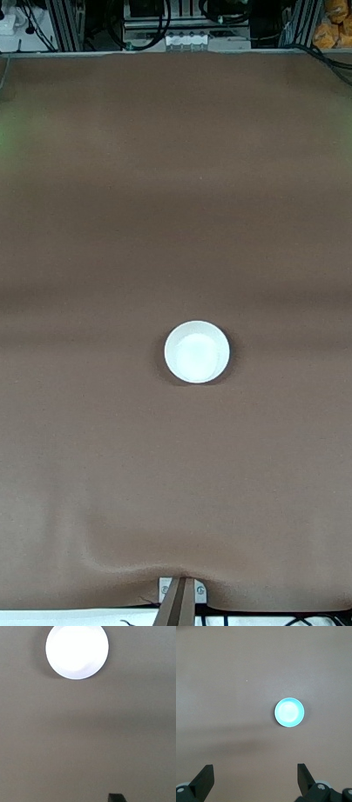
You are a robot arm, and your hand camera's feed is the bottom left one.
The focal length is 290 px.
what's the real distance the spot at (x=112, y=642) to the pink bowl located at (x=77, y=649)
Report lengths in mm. 72 millimeters
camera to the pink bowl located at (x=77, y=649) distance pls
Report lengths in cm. 59.7 centimeters
